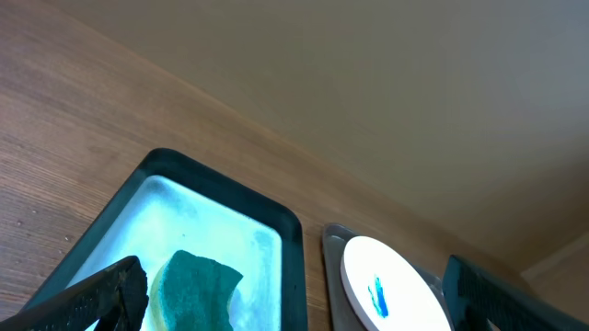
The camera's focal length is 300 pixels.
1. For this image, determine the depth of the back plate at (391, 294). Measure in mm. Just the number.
419
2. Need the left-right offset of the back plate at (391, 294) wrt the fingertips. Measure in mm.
136 to the right
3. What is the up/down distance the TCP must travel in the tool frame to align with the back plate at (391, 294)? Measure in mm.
275 down
